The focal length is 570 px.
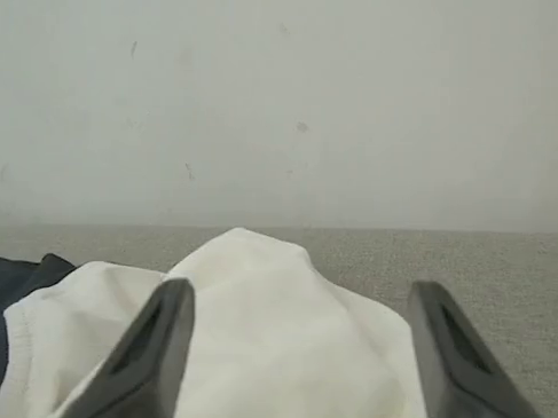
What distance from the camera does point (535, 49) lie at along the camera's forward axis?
45.5 cm

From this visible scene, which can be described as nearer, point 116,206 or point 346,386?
point 346,386

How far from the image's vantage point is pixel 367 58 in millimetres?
490

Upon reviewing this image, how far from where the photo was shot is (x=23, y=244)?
0.470 meters

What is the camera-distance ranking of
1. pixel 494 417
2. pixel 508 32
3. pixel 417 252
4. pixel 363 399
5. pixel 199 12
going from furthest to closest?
pixel 199 12 > pixel 508 32 > pixel 417 252 > pixel 363 399 > pixel 494 417

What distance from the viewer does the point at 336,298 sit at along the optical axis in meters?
0.273

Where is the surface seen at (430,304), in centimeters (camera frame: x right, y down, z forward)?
(2.7, 1.7, 9.9)

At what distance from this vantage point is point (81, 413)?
0.078m

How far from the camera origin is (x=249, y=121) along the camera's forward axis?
0.548m

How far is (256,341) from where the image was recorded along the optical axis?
0.240 metres

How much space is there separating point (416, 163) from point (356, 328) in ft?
1.010

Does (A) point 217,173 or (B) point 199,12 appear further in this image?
(A) point 217,173

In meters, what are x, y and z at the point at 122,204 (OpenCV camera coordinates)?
(-0.173, -0.005, 0.634)

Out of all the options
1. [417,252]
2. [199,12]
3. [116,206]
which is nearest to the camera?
[417,252]

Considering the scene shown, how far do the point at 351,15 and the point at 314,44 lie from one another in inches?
1.58

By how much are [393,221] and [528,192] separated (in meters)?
0.129

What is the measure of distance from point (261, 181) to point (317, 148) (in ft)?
0.232

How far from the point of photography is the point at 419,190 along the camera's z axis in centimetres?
54.2

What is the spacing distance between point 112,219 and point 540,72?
46.1cm

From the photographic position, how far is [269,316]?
259 millimetres

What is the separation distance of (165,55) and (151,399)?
48.8 cm

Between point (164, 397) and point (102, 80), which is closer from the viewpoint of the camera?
point (164, 397)

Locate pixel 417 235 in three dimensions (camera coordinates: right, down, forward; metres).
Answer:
(0.105, 0.020, 0.427)
